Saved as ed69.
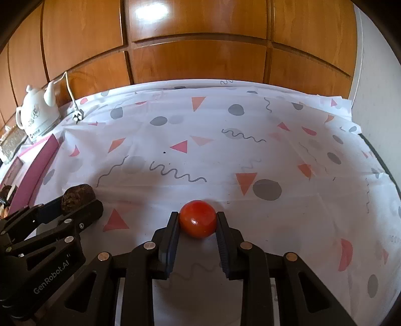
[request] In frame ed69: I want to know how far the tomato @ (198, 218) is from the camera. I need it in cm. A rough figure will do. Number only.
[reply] 11
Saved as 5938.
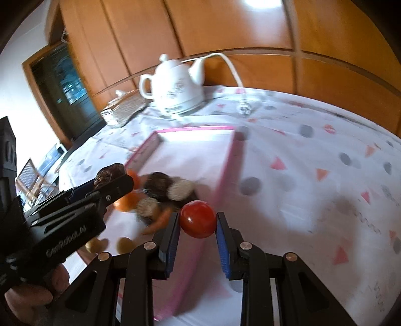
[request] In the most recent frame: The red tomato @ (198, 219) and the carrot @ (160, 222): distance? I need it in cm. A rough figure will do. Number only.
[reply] 9
